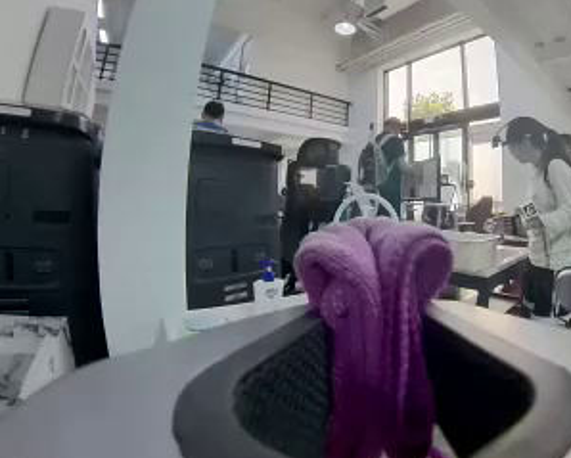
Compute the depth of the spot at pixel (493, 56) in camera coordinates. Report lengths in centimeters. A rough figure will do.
374 centimeters.

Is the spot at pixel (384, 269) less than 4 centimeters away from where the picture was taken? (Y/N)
N.

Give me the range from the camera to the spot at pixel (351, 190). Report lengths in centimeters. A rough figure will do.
It's 175 centimeters away.

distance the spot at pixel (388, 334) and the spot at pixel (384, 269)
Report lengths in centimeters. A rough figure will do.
The distance is about 2 centimeters.

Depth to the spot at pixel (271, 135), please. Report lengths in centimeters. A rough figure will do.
I'd estimate 589 centimeters.

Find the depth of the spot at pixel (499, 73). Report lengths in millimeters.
I'd say 3603 millimeters.

